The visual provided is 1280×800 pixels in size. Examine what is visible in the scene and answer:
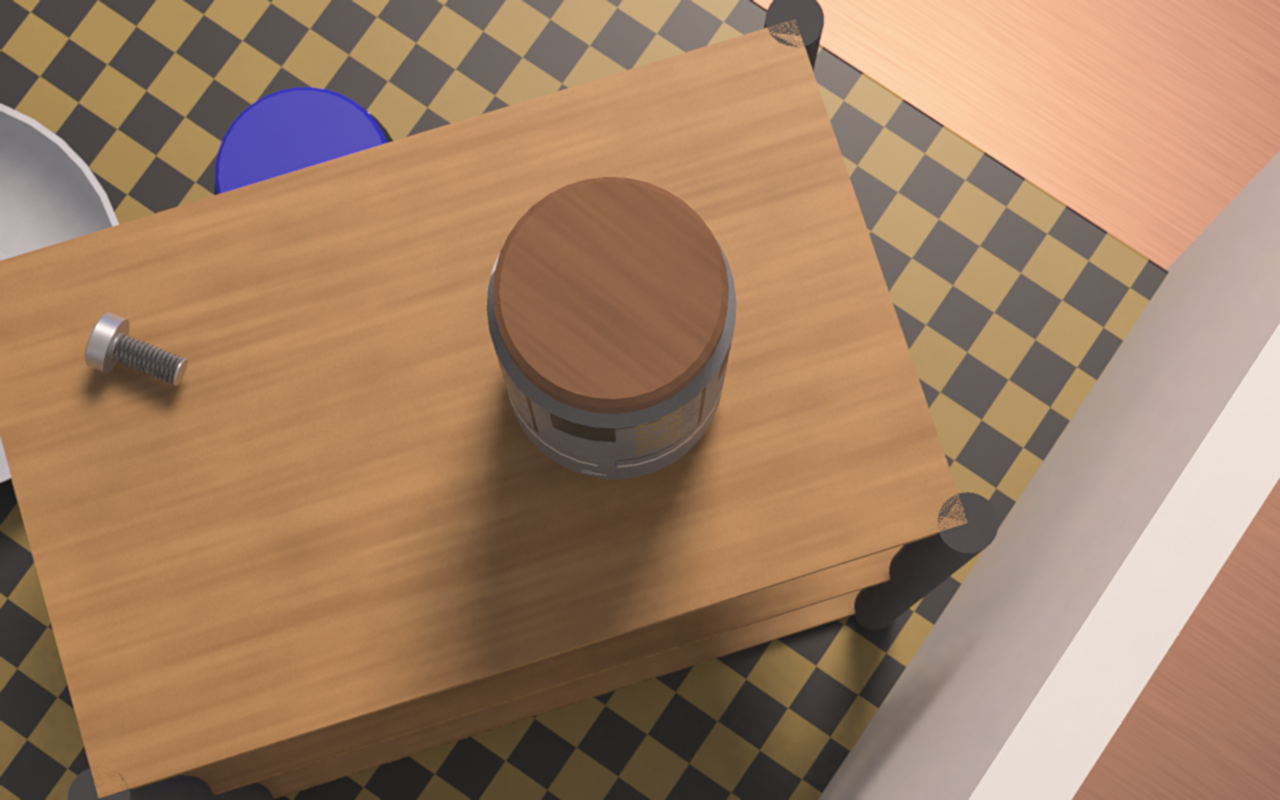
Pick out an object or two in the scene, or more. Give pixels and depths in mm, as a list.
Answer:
- bolt (130, 351): 769 mm

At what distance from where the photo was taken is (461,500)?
2.540 ft

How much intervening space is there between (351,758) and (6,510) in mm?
198

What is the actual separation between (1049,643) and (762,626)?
0.47m

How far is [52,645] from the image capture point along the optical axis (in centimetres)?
107.7

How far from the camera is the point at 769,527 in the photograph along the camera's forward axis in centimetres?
77.3

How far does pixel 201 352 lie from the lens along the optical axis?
783 mm

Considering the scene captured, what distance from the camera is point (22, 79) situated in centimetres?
112.4

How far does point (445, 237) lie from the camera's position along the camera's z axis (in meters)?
0.79

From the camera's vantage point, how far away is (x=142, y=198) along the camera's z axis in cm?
111.4

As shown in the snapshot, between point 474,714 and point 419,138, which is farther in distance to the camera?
point 474,714

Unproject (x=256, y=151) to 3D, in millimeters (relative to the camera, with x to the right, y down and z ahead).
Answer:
(-162, -105, 998)

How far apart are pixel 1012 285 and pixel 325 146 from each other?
331 mm

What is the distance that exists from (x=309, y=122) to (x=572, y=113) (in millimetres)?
235

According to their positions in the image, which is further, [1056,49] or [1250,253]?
[1056,49]

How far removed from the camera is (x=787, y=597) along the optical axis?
0.92 m

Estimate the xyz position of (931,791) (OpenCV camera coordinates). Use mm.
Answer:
(80, 107, 643)

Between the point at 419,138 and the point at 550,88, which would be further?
the point at 550,88
